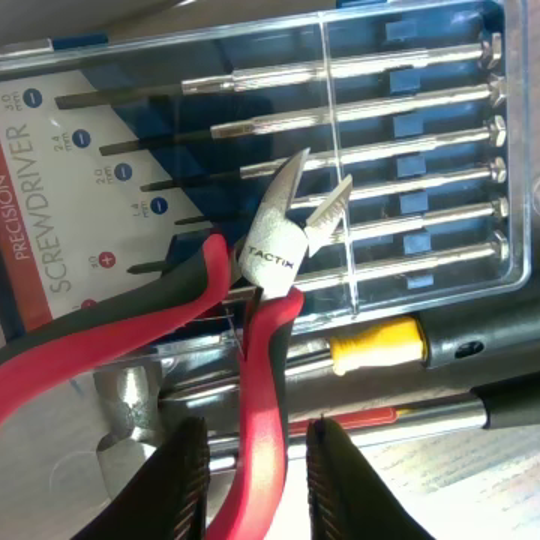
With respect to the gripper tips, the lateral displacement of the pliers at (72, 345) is 3.7 centimeters left.
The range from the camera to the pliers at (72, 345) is 9.9 centimeters.
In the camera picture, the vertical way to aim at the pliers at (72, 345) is up.
